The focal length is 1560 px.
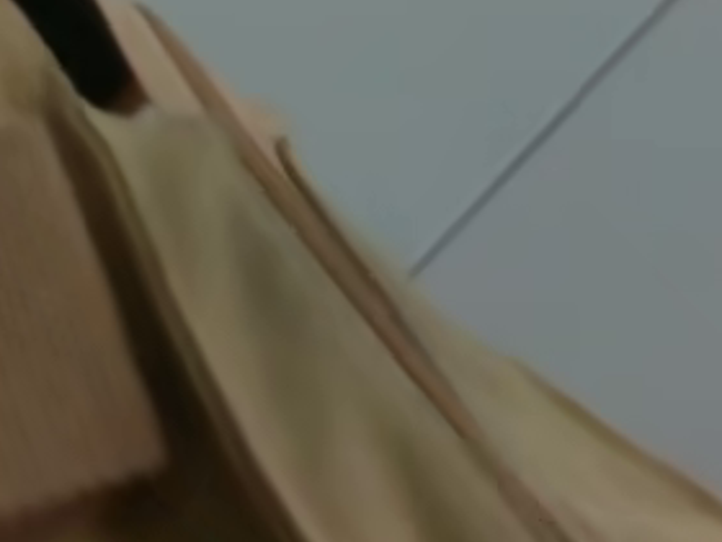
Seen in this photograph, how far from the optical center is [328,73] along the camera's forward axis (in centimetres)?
59.7

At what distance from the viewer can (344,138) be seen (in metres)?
0.582

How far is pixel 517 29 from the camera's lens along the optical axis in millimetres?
582

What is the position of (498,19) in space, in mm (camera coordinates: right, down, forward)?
(52, -96, 587)

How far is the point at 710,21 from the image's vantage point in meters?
0.560

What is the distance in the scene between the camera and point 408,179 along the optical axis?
567 mm

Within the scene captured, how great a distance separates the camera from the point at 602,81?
56.2 centimetres

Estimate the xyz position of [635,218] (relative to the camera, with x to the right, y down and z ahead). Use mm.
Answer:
(95, -18, 534)

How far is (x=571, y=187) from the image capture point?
54.6cm

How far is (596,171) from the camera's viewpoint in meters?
0.546

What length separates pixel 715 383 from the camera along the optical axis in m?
0.500

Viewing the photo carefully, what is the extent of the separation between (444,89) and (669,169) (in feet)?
0.303

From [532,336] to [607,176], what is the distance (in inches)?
2.55

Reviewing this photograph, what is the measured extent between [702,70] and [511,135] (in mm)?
72

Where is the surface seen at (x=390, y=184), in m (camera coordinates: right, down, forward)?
(0.011, -0.031, 0.568)
